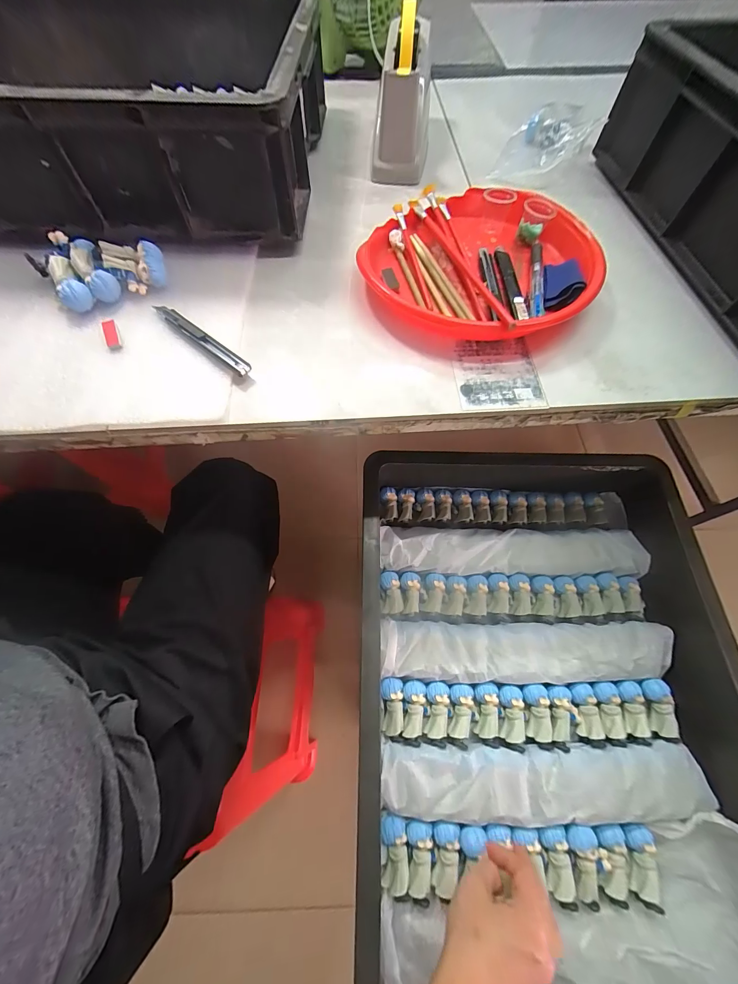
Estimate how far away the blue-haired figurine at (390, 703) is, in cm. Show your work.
Opposite edges: (391, 677), (392, 737)
Physical span ~ 7.0 cm
Span in the image = sqrt((392 - 391)**2 + (737 - 677)**2) = 60 px
Focal length ~ 340 px
Depth = focal length * physical span / span in the image = 340 * 7.0 / 60 = 39.7 cm
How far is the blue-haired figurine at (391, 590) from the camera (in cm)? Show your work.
Opposite edges: (390, 571), (393, 614)
Physical span ~ 5.8 cm
Span in the image = sqrt((393 - 390)**2 + (614 - 571)**2) = 43 px
Depth = focal length * physical span / span in the image = 340 * 5.8 / 43 = 45.9 cm
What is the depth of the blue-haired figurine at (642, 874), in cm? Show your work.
Opposite edges: (637, 824), (649, 908)
Physical span ~ 8.7 cm
Span in the image = sqrt((649 - 637)**2 + (908 - 824)**2) = 85 px
Depth = focal length * physical span / span in the image = 340 * 8.7 / 85 = 34.8 cm
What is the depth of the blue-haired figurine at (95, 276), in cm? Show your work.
Opposite edges: (72, 240), (115, 304)
Physical span ~ 8.0 cm
Span in the image = sqrt((115 - 72)**2 + (304 - 240)**2) = 77 px
Depth = focal length * physical span / span in the image = 340 * 8.0 / 77 = 35.3 cm
